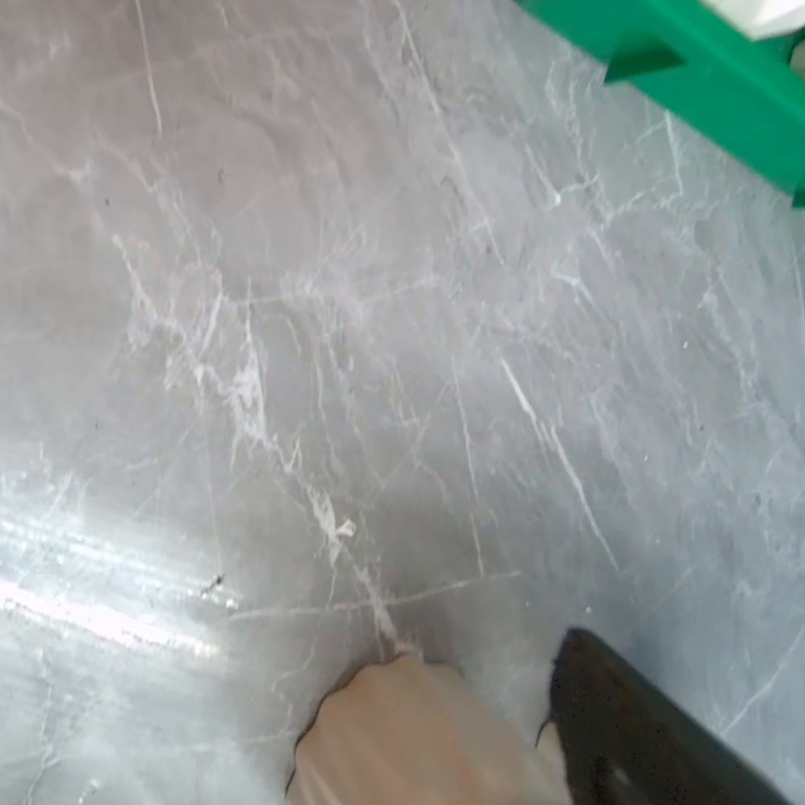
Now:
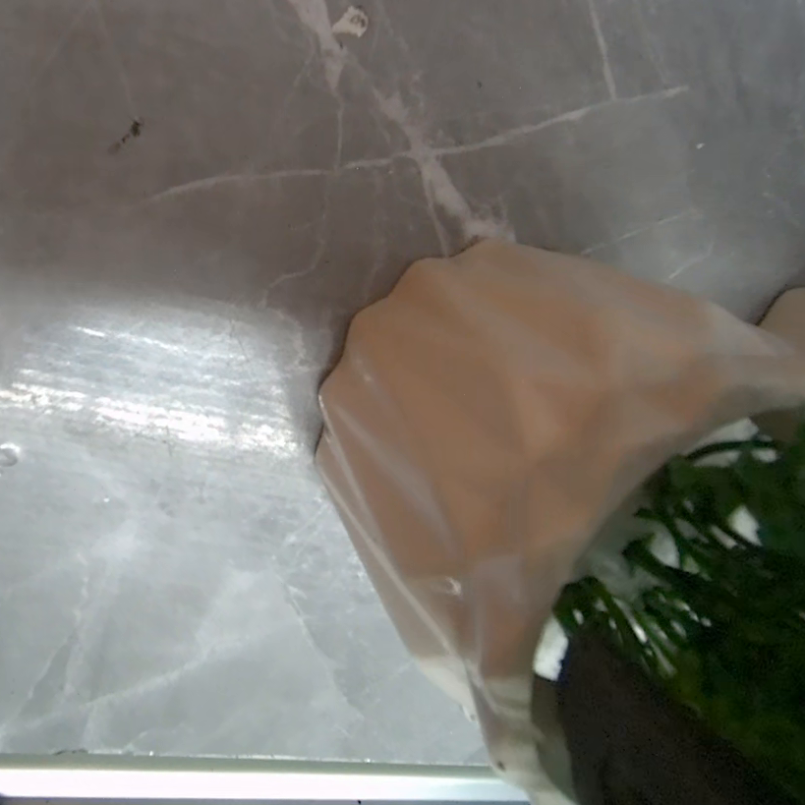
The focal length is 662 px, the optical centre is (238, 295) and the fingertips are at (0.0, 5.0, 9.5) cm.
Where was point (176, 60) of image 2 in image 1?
[249, 544]
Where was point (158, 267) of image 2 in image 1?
[214, 664]
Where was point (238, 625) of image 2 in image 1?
out of view
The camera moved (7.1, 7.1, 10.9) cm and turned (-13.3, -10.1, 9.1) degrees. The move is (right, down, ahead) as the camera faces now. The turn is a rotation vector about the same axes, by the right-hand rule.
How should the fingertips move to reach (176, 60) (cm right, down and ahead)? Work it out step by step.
Same point in image 1: (249, 544)
Lens distortion: small, but non-square pixels can throw off triangulation
Depth by eye: about 14.4 cm
Right of the camera: about -1.3 cm
Down from the camera: about -4.8 cm
Offset = (right, down, depth) - fingertips = (-1.3, -4.8, 14.4) - (0.0, 5.0, 9.5) = (-1.3, -9.8, 4.9) cm
Would the fingertips close on that exact spot? no
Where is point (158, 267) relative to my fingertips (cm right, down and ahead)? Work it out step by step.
Same point in image 1: (214, 664)
Lens distortion: small
Without the rotation = (214, 664) rotated by (13.3, 10.1, -9.1) degrees = (371, 477)
Shift in x = 371 - 158 = 213 px
Pixels from centre = 371 - 238 = 133 px
Depth = (focal length * move right - pixels from centre * move ahead) / shift = (662 * 7.1 - 133 * 10.9) / 213 = (4700.2 - 1449.7) / 213 = 3250.5 / 213 = 15.3 cm
Right of the camera = (x - centre x) * depth / focal length = (158 - 238) * 15.3 / 662 = -1.8 cm
Down from the camera = (y - centre y) * depth / focal length = (267 - 295) * 15.3 / 662 = -0.6 cm
Offset = (right, down, depth) - fingertips = (-1.8, -0.6, 15.3) - (0.0, 5.0, 9.5) = (-1.8, -5.6, 5.8) cm
Would the fingertips close on that exact spot? no
